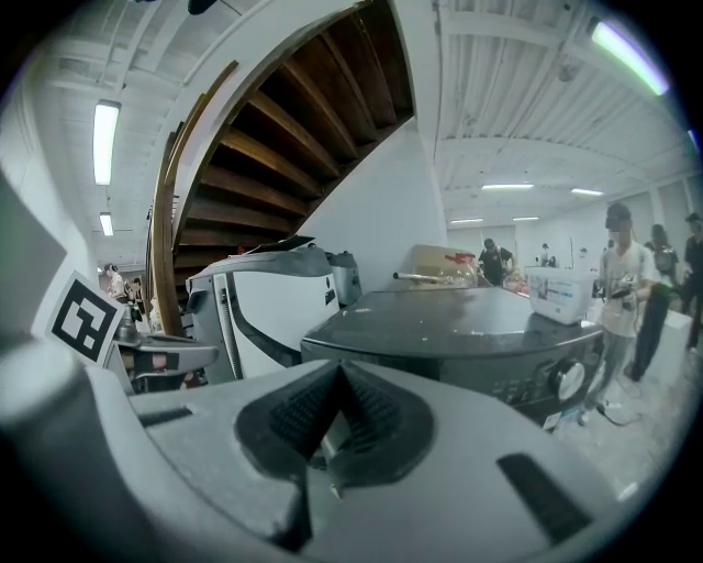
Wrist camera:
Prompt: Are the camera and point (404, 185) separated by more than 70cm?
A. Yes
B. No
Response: A

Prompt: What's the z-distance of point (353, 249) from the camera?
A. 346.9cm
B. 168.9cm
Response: B

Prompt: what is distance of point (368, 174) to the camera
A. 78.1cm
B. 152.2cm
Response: B

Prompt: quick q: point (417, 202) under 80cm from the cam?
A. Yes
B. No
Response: B

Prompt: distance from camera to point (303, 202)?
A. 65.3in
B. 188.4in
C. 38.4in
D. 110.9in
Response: A

